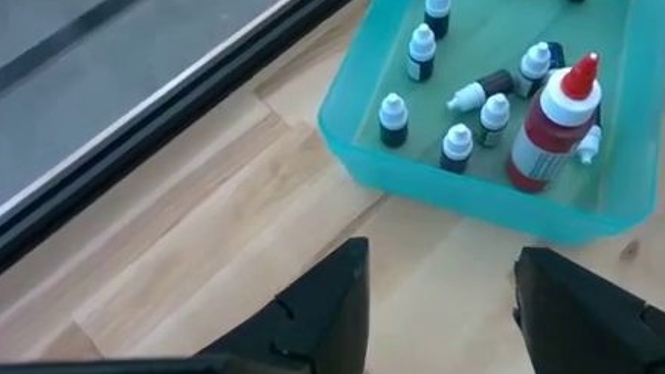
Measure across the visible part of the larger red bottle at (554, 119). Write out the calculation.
Physical span ≈ 3.0 cm
Endpoints: (533, 106), (582, 137)
Span in pixels = √((582 − 533)² + (137 − 106)²) = 58 px
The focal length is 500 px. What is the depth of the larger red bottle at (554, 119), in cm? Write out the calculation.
Distance = focal length × physical span ÷ span in pixels = 500 × 3.0 ÷ 58 = 25.9 cm
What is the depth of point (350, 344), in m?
0.076
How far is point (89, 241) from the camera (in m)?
0.315
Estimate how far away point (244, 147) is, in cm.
34.3
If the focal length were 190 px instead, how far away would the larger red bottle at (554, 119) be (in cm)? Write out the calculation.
Distance = focal length × physical span ÷ span in pixels = 190 × 3.0 ÷ 58 = 9.8 cm
